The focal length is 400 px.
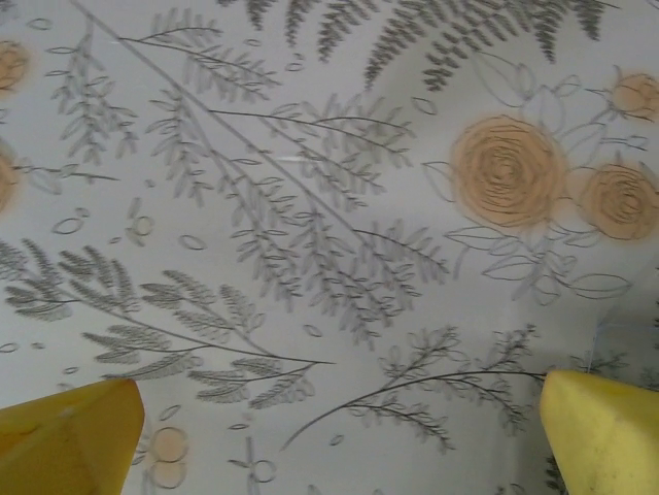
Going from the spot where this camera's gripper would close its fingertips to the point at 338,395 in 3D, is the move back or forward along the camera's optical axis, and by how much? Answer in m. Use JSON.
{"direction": "forward", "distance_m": 0.031}

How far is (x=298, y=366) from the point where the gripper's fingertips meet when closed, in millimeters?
34

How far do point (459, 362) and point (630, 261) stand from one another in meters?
0.069

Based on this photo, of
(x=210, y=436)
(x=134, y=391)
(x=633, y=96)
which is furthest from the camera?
(x=633, y=96)

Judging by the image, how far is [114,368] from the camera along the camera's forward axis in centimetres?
12.2

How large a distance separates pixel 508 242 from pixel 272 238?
7.8 cm

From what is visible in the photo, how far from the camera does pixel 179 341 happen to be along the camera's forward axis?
0.124 m

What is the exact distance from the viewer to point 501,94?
5.51 inches

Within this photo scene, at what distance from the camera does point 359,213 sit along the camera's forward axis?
0.132 m

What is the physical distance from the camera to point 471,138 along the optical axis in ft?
0.451

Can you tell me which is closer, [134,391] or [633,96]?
[134,391]

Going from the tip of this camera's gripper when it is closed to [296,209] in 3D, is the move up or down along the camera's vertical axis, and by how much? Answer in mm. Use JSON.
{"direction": "up", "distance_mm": 47}

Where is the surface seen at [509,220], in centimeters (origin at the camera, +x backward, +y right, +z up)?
(-13.4, 5.9, 0.9)

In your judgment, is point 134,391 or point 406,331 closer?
point 134,391

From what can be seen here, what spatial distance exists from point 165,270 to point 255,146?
0.050 m

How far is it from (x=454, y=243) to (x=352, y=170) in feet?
0.136

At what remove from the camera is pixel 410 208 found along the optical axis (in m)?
0.133

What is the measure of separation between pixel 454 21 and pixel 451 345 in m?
0.114

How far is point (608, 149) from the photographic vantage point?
0.457ft

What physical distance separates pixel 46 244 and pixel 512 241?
0.494 feet

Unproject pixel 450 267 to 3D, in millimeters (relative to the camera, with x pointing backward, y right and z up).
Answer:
(-131, 38, -6)

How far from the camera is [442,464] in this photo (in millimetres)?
123

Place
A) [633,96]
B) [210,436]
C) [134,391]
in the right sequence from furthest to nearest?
[633,96], [210,436], [134,391]

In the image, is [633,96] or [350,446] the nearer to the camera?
[350,446]

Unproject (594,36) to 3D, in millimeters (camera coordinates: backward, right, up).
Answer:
(-145, 95, 77)

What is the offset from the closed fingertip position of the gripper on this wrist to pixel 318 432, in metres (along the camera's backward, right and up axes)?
(-0.029, -0.006, -0.022)

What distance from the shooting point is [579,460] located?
0.264ft
